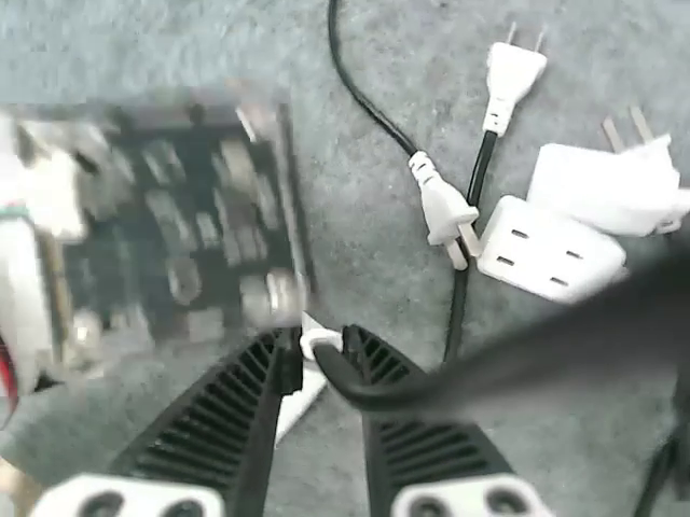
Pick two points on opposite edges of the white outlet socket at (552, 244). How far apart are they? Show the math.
Physical span ≈ 3.2 cm
Edge pixels: (533, 293), (563, 218)
Span in pixels = sqrt((563 - 533)^2 + (293 - 218)^2) = 81 px
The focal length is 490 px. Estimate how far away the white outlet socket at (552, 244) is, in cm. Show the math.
Distance = focal length * physical span / span in pixels = 490 * 3.2 / 81 = 19.4 cm
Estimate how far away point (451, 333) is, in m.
0.20
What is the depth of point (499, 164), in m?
0.21
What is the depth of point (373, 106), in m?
0.22
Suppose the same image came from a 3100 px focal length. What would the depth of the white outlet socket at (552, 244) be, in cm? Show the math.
Distance = focal length * physical span / span in pixels = 3100 * 3.2 / 81 = 122.5 cm
